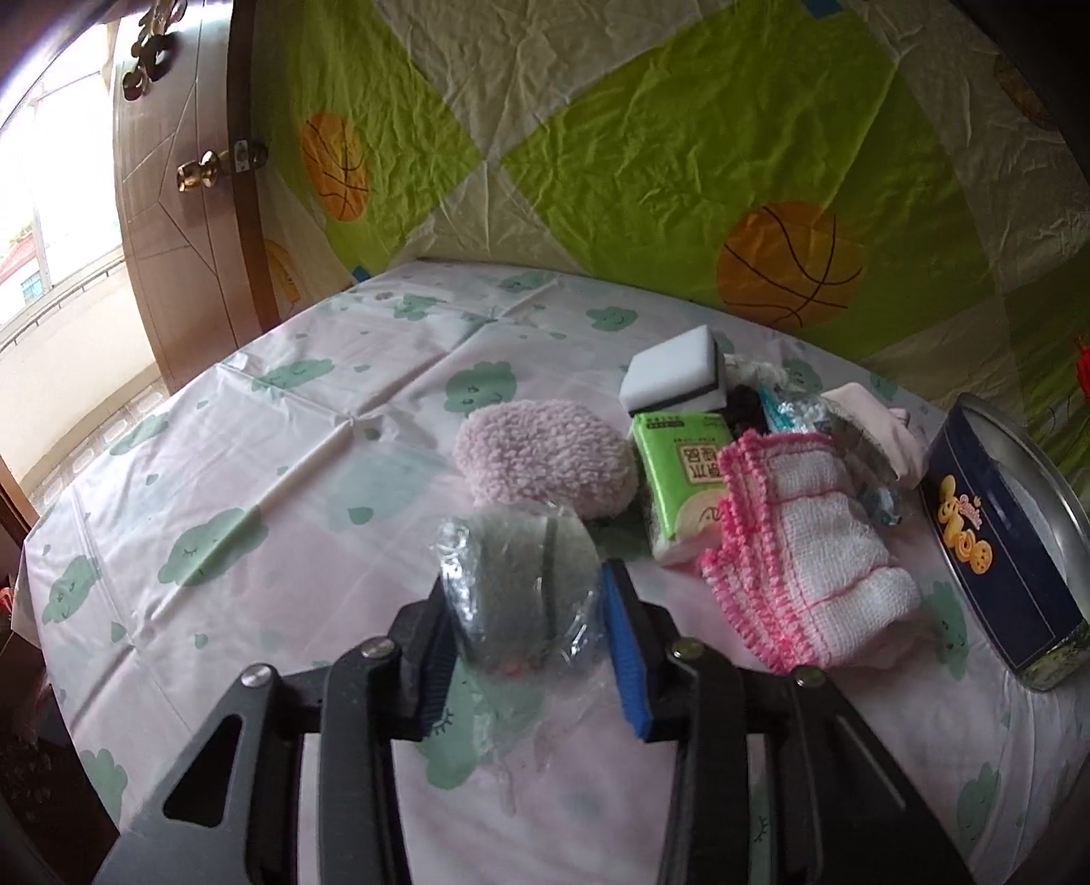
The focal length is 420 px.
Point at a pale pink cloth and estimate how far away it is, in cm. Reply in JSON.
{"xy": [550, 450], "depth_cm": 17.9}
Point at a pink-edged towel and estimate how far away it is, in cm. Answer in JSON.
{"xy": [804, 578], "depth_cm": 12.8}
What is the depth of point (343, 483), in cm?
19.8
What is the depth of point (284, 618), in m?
0.141
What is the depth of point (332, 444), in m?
0.217
